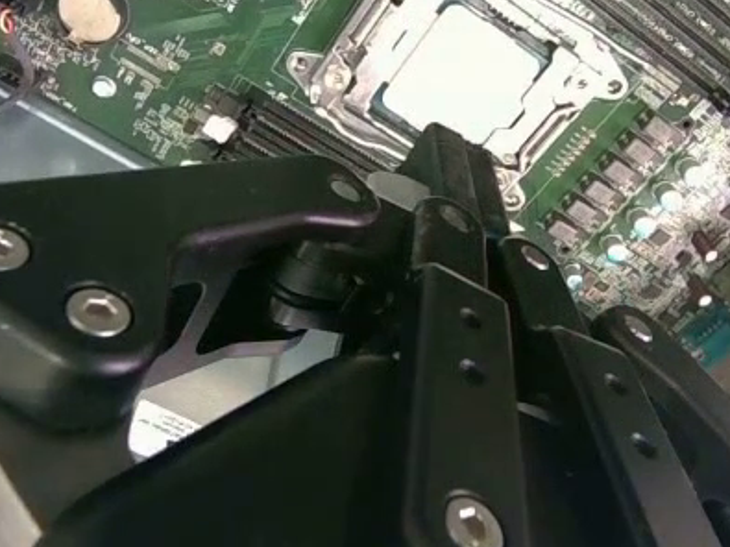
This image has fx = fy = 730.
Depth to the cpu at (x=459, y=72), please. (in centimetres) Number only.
24.3
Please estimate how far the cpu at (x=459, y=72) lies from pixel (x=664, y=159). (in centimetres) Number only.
8.9
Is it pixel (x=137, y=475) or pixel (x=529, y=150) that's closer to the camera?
pixel (x=137, y=475)
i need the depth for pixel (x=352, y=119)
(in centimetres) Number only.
26.1
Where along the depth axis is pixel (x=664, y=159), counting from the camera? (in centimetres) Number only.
26.9
